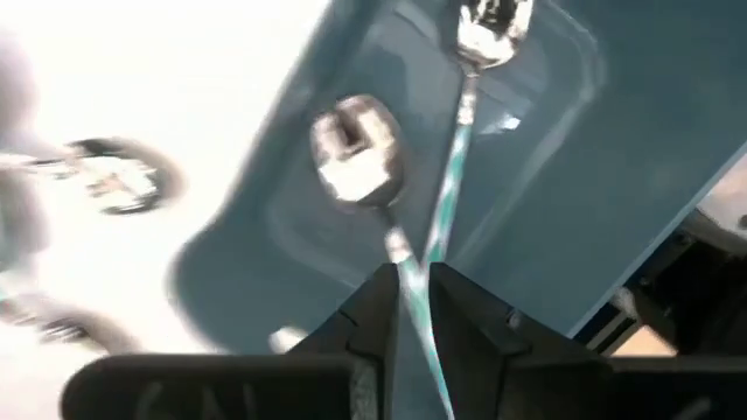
Input: In this picture, the teal-striped spoon at (449, 191) is left of the gripper or right?
Output: right
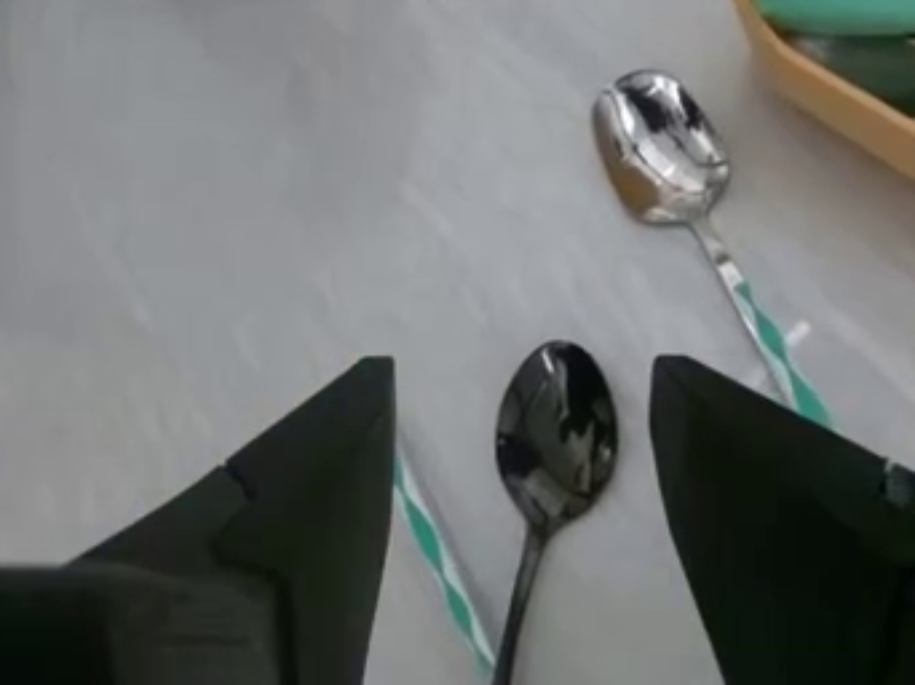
Input: In this picture, the dark spoon at (547, 434) is left of the gripper or right?
Output: right
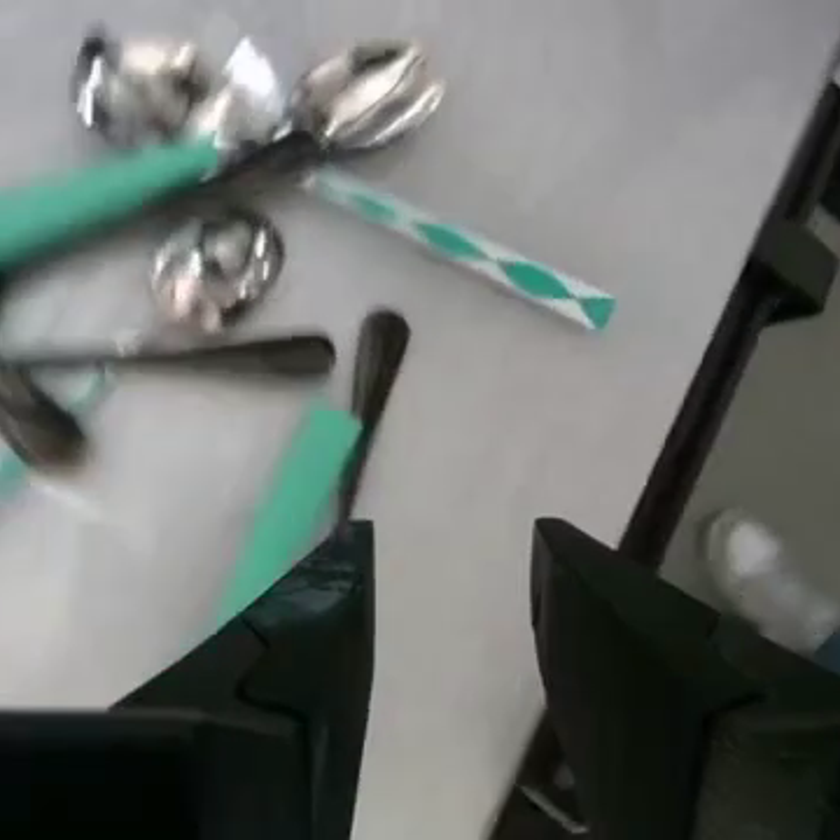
Input: In this picture, the silverware at (218, 269) is left of the gripper or right?
Output: left
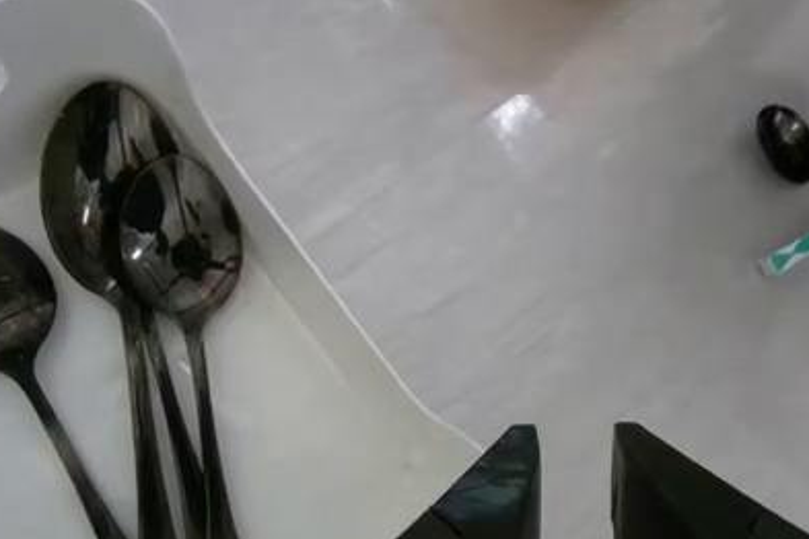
Input: In this picture, the white bin at (355, 408) is left of the gripper or right?
Output: left
